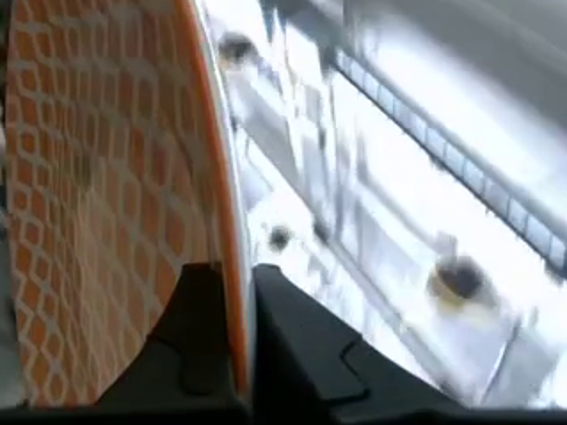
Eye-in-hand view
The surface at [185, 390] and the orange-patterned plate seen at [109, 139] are 3.8 inches apart.
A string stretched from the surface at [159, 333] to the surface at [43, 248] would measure 5.1 inches.
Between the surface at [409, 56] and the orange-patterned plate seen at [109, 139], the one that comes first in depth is the orange-patterned plate seen at [109, 139].
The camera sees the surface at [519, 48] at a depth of 103.7 inches.
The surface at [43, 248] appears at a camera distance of 7.3 inches.
